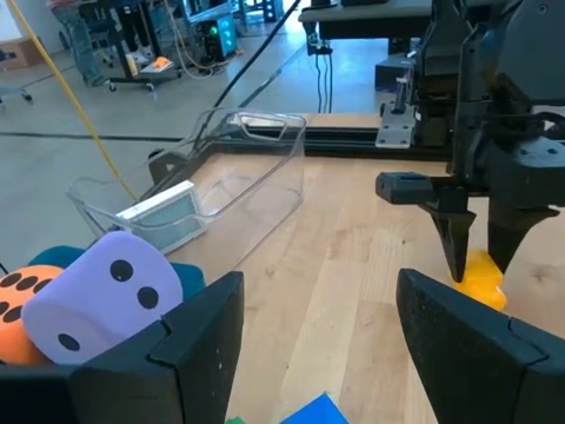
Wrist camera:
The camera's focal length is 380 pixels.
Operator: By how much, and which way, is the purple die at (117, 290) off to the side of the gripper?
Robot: Left: 0.121 m
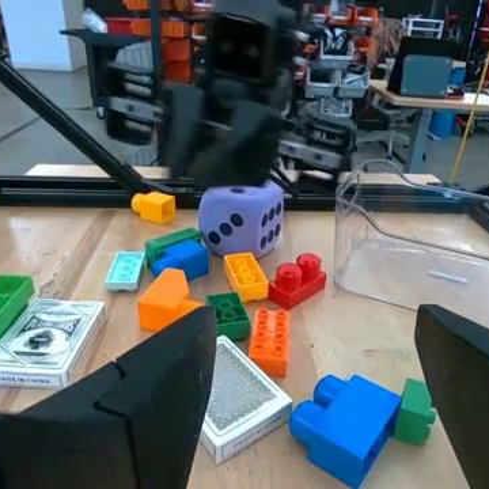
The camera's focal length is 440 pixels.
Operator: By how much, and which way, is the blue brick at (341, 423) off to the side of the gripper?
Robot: Right: 0.034 m
